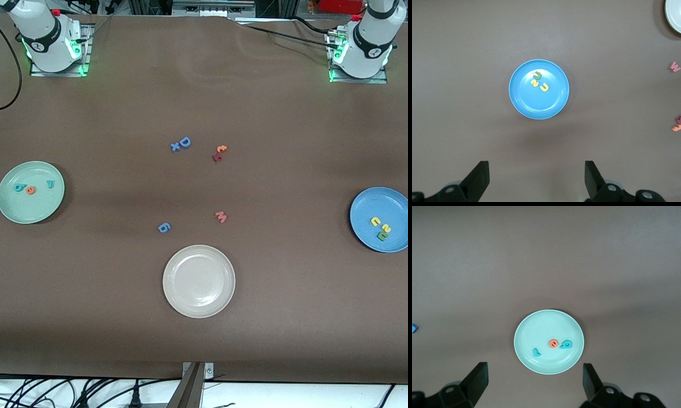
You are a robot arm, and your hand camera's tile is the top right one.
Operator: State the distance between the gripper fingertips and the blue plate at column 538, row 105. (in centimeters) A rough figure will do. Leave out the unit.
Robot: 40
